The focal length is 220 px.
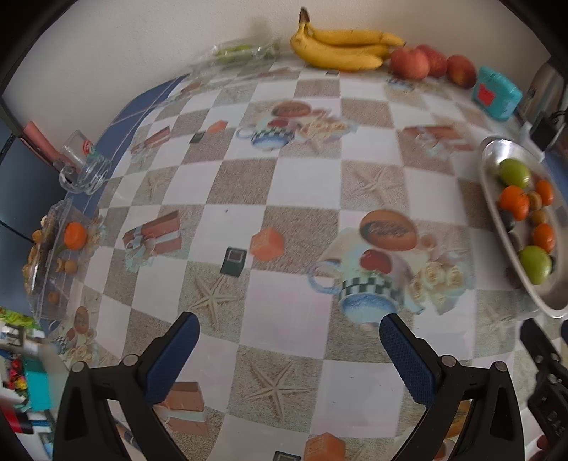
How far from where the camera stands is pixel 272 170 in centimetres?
21.2

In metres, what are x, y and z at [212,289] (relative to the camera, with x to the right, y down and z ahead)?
(-0.065, 0.034, 0.177)

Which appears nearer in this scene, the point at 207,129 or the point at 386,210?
the point at 386,210

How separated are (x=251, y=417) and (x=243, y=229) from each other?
16.2 centimetres

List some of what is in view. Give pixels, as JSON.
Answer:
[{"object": "plastic bag", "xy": [245, 51]}, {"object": "round steel tray", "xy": [488, 156]}, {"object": "glass mug", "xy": [83, 167]}, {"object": "clear plastic box", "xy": [53, 248]}]

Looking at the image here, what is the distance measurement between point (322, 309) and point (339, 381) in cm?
5.8

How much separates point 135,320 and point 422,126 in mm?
404

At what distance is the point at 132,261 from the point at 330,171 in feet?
0.78

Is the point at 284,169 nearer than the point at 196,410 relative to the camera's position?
No

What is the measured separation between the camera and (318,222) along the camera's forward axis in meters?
0.18

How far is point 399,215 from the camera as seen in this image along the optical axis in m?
0.17

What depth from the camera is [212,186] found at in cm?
21.9

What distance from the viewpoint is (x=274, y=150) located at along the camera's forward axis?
223 millimetres

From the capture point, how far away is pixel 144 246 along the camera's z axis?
0.21 meters

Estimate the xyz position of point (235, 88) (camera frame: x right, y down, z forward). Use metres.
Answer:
(-0.089, -0.278, 0.291)

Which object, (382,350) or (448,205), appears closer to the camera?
(382,350)

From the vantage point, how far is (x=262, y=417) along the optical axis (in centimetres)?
13.2

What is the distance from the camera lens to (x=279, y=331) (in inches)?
6.16
